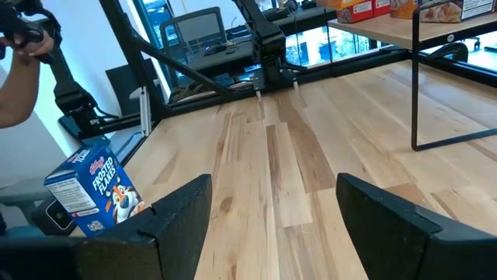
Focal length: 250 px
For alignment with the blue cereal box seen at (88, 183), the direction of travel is left.
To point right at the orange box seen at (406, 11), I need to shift 233 mm right and 108 mm up.
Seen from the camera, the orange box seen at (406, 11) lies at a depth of 400 mm.
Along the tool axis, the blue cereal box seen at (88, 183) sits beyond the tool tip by 152 mm.
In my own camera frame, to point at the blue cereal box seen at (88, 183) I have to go down.
